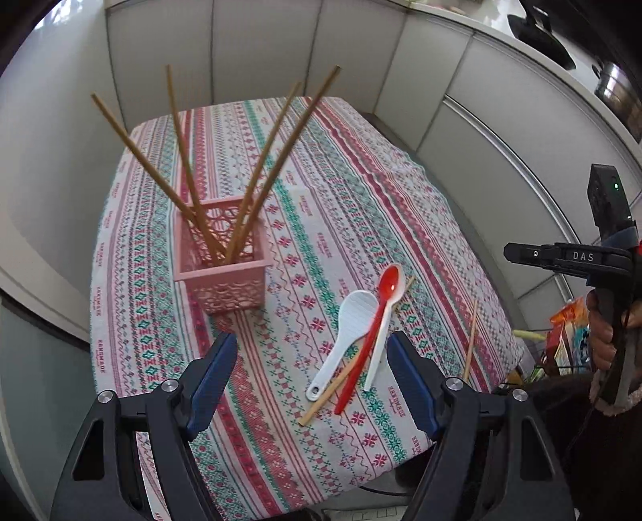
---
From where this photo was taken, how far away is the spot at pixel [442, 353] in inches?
11.1 in.
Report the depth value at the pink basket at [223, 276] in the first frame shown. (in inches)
7.2 in.
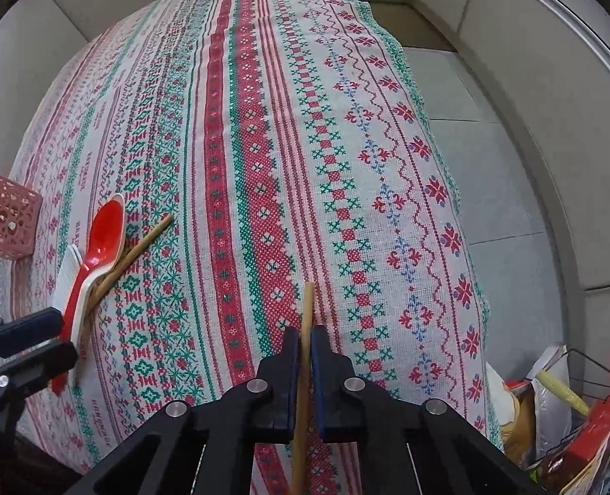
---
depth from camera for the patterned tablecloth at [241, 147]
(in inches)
6.1 in.
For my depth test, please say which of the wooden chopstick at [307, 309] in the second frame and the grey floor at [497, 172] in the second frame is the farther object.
The grey floor.
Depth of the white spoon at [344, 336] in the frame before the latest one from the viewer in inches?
10.4 in.
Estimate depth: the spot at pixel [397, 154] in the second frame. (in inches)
5.5 in.
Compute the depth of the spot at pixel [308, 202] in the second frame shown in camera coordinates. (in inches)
5.5 in.
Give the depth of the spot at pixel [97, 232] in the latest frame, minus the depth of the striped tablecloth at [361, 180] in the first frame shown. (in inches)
-10.4 in.
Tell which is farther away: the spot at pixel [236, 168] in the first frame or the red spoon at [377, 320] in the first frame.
The spot at pixel [236, 168] in the first frame.
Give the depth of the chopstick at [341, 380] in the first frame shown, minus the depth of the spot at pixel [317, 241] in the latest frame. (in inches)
4.2 in.
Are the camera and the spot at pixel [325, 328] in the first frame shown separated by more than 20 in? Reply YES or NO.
NO.
